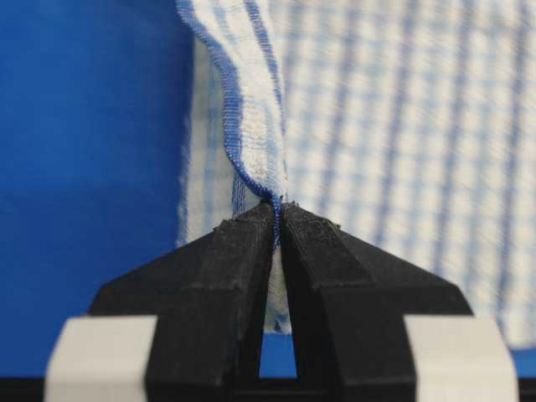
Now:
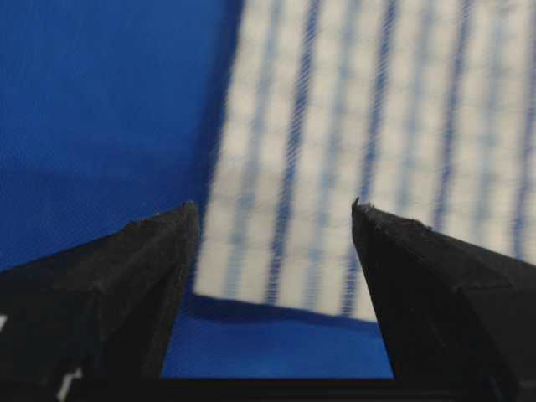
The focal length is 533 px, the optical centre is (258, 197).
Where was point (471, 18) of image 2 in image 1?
[465, 106]
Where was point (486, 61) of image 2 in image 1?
[481, 138]
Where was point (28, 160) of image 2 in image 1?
[135, 245]
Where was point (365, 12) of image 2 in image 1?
[381, 111]
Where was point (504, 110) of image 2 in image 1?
[502, 174]
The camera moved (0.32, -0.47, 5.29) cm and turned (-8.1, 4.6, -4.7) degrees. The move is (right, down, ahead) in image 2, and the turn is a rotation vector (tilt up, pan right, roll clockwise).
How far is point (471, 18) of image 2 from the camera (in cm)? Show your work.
Match in image 1: (465, 106)
Lens distortion: small
Corrected for the turn = (465, 106) rotated by (8.1, -4.6, 4.7) degrees = (433, 46)
Disparity in x = 433 - 471 = -38 px
Pixels from centre = 433 - 258 = 175 px
Depth = (focal length * move right - pixels from centre * move ahead) / disparity = (533 * 0.32 - 175 * 5.29) / (-38) = (170.56 - 925.75) / (-38) = -755.19 / (-38) = 19.9 cm
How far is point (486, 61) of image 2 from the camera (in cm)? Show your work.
Match in image 1: (481, 138)
Lens distortion: small
Corrected for the turn = (481, 138) rotated by (8.1, -4.6, 4.7) degrees = (444, 80)
Disparity in x = 444 - 486 = -42 px
Pixels from centre = 444 - 258 = 186 px
Depth = (focal length * move right - pixels from centre * move ahead) / disparity = (533 * 0.32 - 186 * 5.29) / (-42) = (170.56 - 983.94) / (-42) = -813.38 / (-42) = 19.4 cm
